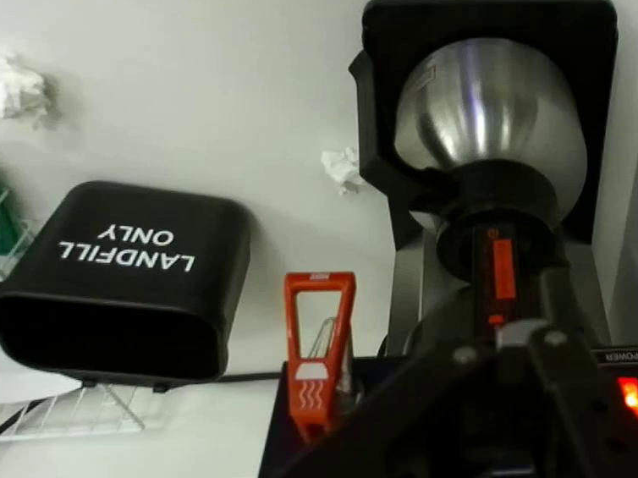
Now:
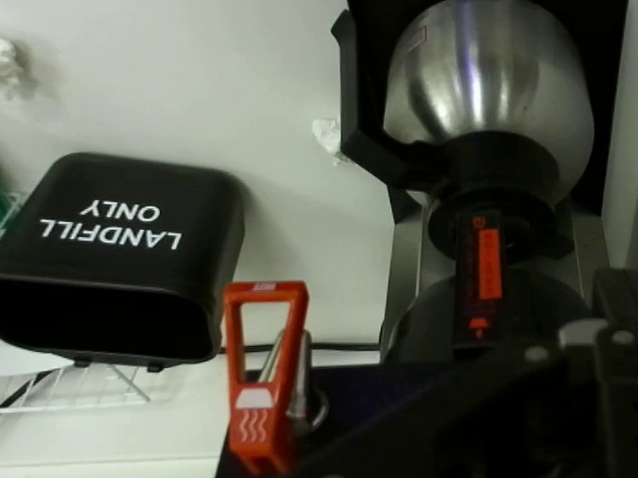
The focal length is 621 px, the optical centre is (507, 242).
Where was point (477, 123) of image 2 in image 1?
[482, 152]
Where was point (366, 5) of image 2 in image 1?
[378, 47]
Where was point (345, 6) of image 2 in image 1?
[361, 48]
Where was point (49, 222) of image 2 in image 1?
[68, 245]
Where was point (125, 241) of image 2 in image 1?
[141, 263]
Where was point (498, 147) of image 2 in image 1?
[502, 173]
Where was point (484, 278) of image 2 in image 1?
[499, 281]
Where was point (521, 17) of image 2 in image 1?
[520, 59]
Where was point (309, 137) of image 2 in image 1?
[318, 168]
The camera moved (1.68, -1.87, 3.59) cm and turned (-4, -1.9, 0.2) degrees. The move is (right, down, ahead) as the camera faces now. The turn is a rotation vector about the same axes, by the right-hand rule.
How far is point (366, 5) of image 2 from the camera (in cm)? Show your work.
In image 1: (378, 47)
Lens distortion: small
Without the rotation = (378, 47) rotated by (4, 1.9, -0.2) degrees = (396, 0)
Shift in x = 396 − 366 = 30 px
Pixels from centre = 396 − 507 = -111 px
Depth = (focal length × move right − pixels from centre × move ahead) ÷ shift = (621 × 1.68 − (-111) × 3.59) ÷ 30 = (1043.28 − (-398.49)) ÷ 30 = 1441.77 ÷ 30 = 48.1 cm
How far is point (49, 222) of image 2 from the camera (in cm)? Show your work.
In image 1: (68, 245)
Lens distortion: small
Without the rotation = (68, 245) rotated by (4, 1.9, -0.2) degrees = (97, 203)
Shift in x = 97 − 49 = 48 px
Pixels from centre = 97 − 507 = -410 px
Depth = (focal length × move right − pixels from centre × move ahead) ÷ shift = (621 × 1.68 − (-410) × 3.59) ÷ 48 = (1043.28 − (-1471.9)) ÷ 48 = 2515.18 ÷ 48 = 52.4 cm
